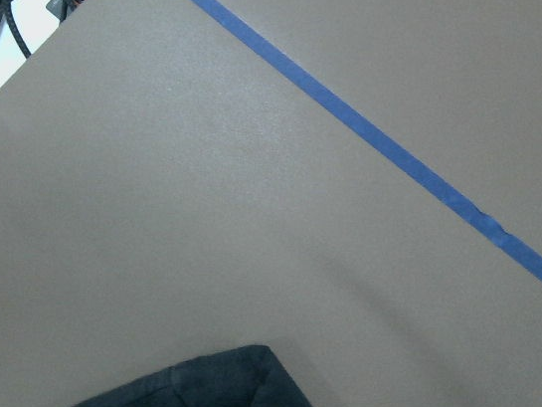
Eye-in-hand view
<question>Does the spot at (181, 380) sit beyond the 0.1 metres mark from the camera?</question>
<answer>Yep.</answer>
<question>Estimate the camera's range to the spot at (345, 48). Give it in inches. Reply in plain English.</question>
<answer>Along the camera's viewing axis, the spot at (345, 48) is 10.8 inches out.</answer>
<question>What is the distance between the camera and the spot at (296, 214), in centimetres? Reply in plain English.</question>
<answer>The distance between the lens and the spot at (296, 214) is 25.5 centimetres.</answer>
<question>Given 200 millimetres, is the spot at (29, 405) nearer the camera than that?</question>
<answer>Nope.</answer>
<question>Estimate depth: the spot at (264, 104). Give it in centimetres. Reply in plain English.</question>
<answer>The spot at (264, 104) lies at roughly 27.3 centimetres from the camera.</answer>
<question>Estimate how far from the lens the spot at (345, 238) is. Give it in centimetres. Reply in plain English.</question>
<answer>The camera sees the spot at (345, 238) at a depth of 24.9 centimetres.</answer>
